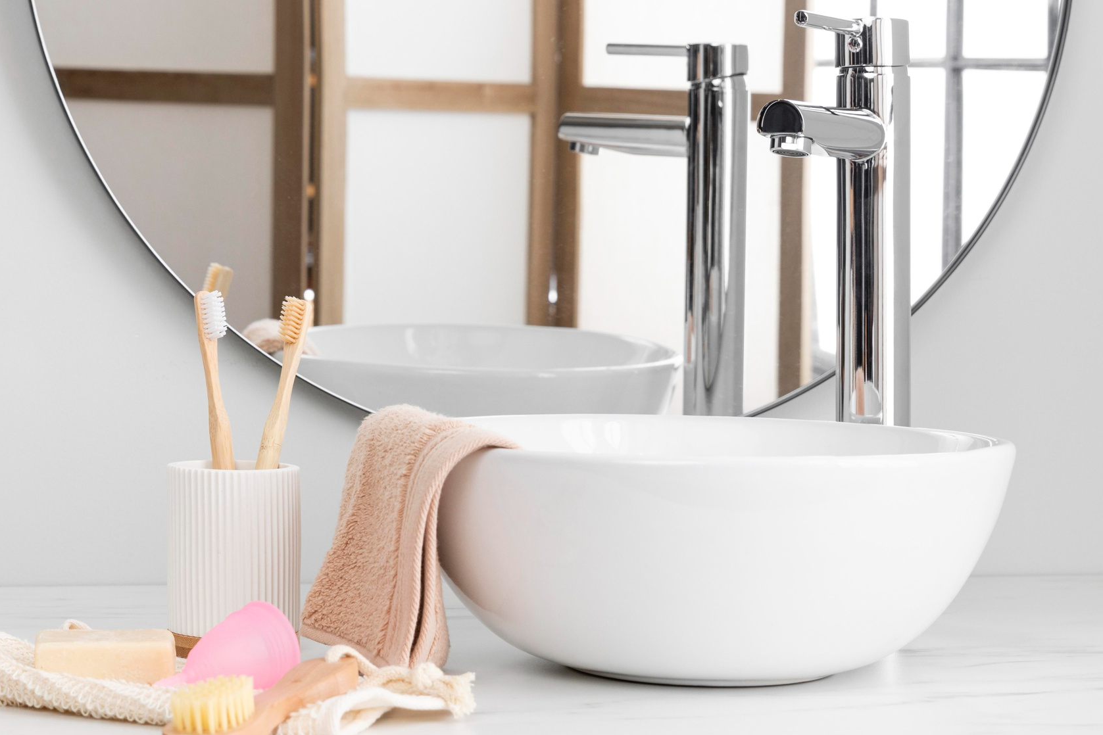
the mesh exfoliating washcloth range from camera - 0.933 m.
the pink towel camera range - 1.001 m.
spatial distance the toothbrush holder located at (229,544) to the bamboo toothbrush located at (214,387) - 0.102 m.
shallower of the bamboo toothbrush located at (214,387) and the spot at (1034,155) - The bamboo toothbrush located at (214,387).
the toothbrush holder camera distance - 1.064 m.
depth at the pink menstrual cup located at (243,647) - 0.971 m.
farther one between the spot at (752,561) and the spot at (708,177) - The spot at (708,177).
